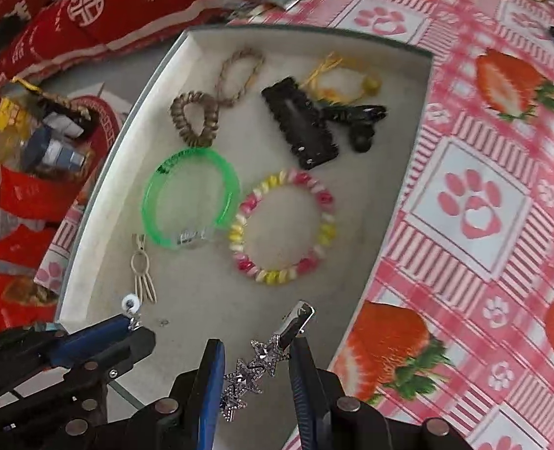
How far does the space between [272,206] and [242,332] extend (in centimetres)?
8.2

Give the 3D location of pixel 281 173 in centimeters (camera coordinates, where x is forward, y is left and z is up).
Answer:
(19.2, -0.3, 3.3)

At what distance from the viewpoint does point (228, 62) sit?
0.234 m

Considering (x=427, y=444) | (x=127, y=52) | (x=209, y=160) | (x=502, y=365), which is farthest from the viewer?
(x=127, y=52)

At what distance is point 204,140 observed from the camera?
8.27 inches

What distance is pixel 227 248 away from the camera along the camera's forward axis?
19.6 centimetres

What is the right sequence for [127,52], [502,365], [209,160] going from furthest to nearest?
[127,52]
[209,160]
[502,365]

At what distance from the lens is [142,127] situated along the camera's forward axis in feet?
0.765

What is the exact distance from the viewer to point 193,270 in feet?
0.656

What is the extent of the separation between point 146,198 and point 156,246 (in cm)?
3.8

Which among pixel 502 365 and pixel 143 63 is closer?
pixel 502 365

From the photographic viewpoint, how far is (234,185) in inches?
7.78

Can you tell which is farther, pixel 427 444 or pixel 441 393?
pixel 441 393

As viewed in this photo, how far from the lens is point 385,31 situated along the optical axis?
0.689 feet

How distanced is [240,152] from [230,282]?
9.1 cm

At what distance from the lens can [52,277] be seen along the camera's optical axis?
8.91 inches

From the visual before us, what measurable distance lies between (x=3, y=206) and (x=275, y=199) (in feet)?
1.395

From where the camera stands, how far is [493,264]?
0.150 m

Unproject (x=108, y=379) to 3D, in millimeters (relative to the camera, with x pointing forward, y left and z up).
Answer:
(118, 84, -74)

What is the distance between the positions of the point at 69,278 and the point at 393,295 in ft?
0.801

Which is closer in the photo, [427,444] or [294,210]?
[427,444]

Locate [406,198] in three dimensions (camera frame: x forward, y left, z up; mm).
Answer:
(176, -80, 19)

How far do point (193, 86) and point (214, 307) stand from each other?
0.192 metres
